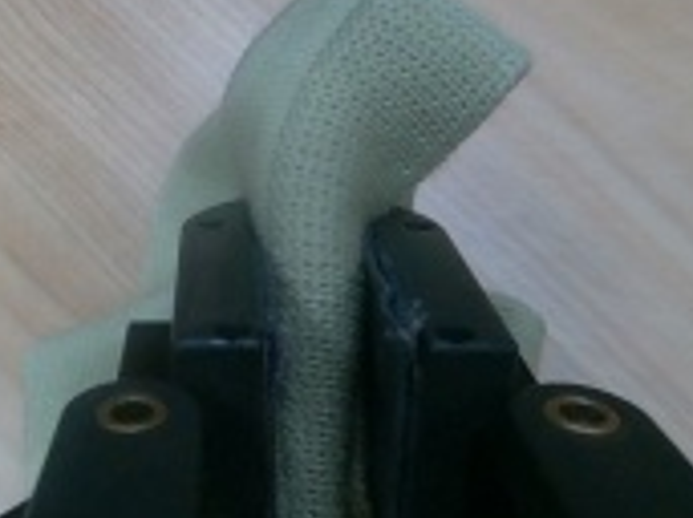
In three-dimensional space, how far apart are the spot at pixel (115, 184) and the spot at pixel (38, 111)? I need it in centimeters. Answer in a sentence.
As the crow flies, the spot at pixel (115, 184) to the spot at pixel (38, 111) is 2.3 centimeters.
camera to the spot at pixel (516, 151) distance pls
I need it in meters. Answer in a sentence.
Along the camera's viewing axis, the spot at pixel (516, 151) is 0.172 meters out.
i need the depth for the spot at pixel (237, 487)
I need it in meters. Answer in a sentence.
The distance from the camera to the spot at pixel (237, 487) is 0.071 meters.
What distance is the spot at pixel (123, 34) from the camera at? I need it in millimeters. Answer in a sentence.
Seen from the camera, the spot at pixel (123, 34) lies at a depth of 173 millimeters.
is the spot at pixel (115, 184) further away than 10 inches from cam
Nope
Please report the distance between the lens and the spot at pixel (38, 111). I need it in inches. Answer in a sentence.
The camera is separated from the spot at pixel (38, 111) by 6.5 inches.
